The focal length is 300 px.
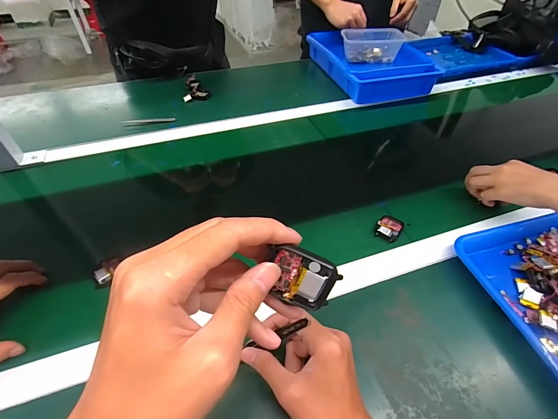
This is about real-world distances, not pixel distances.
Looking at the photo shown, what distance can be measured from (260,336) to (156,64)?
0.843 metres

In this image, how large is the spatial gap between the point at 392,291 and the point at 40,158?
2.237 ft

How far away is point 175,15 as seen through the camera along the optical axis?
78.0cm

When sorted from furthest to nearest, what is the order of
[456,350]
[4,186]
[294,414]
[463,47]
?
[463,47] > [4,186] > [456,350] > [294,414]

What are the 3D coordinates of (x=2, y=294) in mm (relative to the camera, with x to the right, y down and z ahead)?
(-328, 100, 358)

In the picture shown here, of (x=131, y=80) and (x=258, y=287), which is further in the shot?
(x=131, y=80)

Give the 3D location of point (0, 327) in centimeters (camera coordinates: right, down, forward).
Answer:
(-34.5, 14.7, 37.4)

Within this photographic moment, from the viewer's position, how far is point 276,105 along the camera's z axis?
2.446 ft

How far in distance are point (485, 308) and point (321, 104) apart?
0.552 m

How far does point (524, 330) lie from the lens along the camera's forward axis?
0.347m

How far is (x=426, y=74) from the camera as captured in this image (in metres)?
0.750

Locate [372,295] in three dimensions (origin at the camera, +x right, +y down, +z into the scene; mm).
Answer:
(126, 116, 406)

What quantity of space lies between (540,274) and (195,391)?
1.552 feet

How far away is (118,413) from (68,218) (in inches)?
27.31

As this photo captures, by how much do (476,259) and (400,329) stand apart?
0.177m

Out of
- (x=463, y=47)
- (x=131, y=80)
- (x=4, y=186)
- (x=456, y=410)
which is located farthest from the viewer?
(x=463, y=47)

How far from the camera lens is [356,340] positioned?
36.9 cm

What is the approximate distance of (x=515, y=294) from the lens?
400 millimetres

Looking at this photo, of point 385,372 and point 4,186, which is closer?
point 385,372

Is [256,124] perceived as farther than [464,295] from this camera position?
Yes

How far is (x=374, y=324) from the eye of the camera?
380 millimetres

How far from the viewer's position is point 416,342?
36.6 cm

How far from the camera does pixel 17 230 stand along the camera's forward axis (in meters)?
0.660
